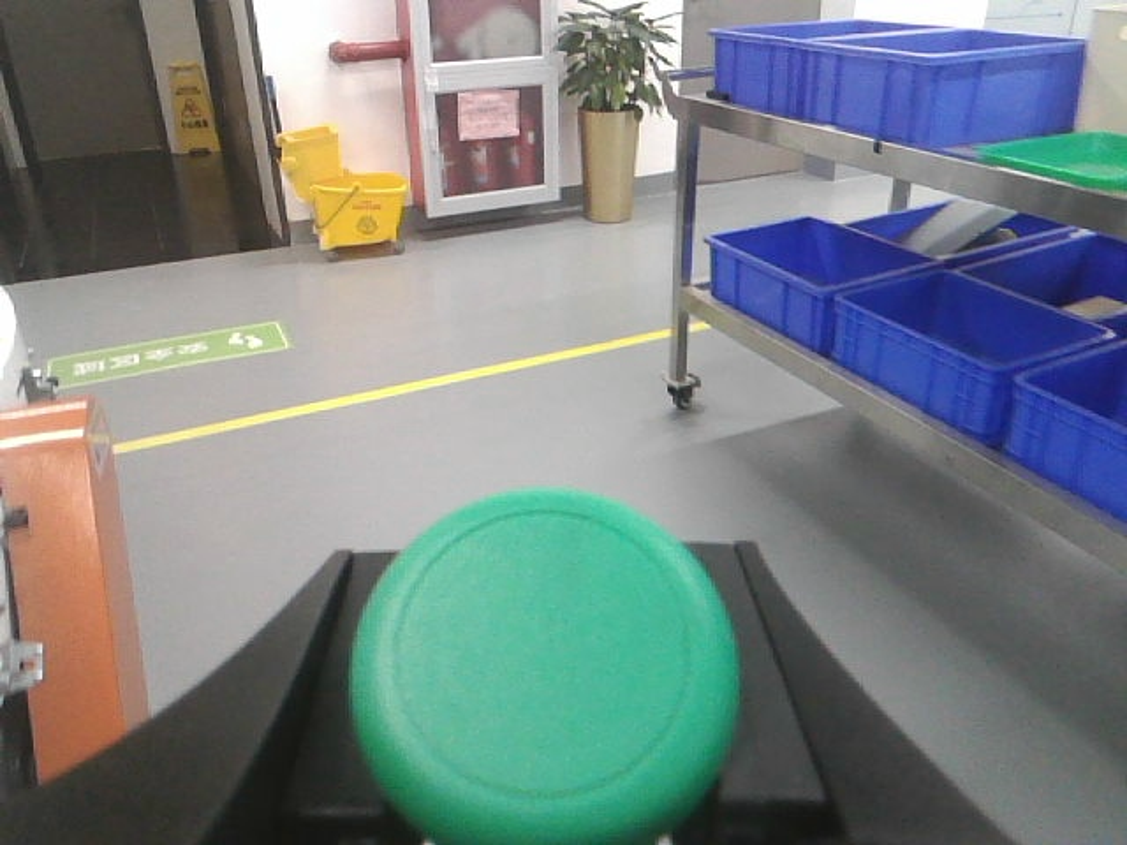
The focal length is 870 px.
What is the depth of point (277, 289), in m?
3.522
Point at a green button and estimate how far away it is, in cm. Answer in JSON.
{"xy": [546, 668], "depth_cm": 8.0}
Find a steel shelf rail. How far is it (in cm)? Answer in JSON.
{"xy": [1066, 514], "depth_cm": 139.8}
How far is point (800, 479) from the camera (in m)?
2.154
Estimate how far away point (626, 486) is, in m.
2.146
